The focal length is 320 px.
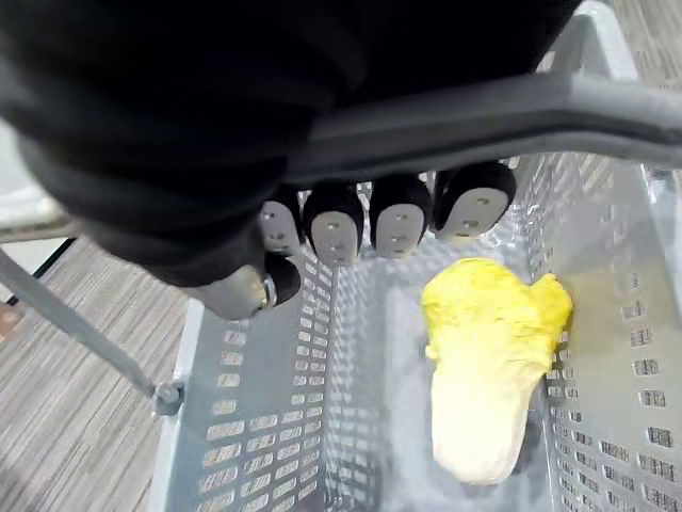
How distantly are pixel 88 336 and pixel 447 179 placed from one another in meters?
0.165

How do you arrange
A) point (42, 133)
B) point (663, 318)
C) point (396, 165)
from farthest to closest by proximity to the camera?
point (663, 318) > point (396, 165) > point (42, 133)

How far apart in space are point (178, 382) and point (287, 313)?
0.365 ft

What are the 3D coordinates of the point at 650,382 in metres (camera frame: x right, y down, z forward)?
(0.123, 0.045, 0.123)

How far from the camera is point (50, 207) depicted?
74 millimetres

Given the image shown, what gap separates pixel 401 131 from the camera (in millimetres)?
63

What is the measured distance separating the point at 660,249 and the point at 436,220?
89mm

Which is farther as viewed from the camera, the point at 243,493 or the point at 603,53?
the point at 243,493

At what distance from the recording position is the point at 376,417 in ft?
1.009

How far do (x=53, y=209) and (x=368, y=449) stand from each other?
30.8 cm

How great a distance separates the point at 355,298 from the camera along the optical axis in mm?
354

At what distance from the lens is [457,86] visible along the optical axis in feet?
0.198

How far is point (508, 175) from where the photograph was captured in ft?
0.265

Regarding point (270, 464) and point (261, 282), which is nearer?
point (261, 282)

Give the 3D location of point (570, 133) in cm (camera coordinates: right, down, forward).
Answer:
(4.5, -2.5, 6.1)

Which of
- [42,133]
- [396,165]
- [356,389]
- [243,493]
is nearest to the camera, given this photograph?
[42,133]

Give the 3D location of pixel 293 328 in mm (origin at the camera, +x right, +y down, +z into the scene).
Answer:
(-35, 52, 281)

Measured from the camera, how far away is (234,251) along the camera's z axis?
71 millimetres

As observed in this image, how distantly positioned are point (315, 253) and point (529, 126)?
0.206 feet

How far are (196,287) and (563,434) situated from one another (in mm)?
258

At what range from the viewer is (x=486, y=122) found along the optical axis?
0.060 metres

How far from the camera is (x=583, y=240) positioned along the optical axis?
0.175 metres

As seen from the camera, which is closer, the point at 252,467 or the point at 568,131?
the point at 568,131
